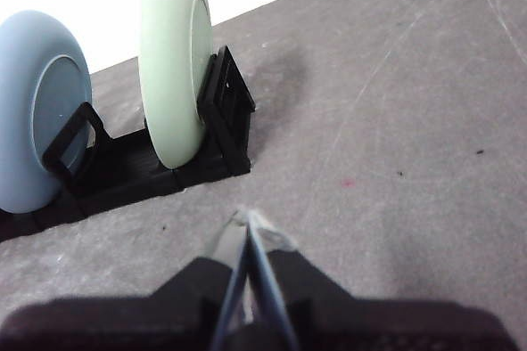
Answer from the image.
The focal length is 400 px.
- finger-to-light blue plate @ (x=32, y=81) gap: 11 in
